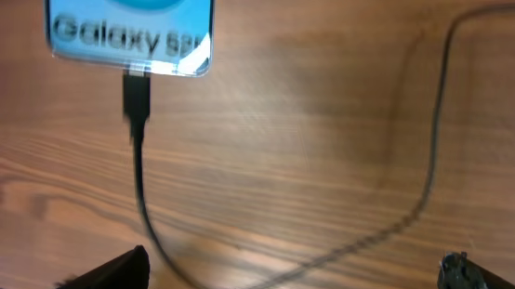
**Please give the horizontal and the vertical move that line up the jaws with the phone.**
left 72 mm, up 66 mm

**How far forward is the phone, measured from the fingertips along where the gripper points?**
78 mm

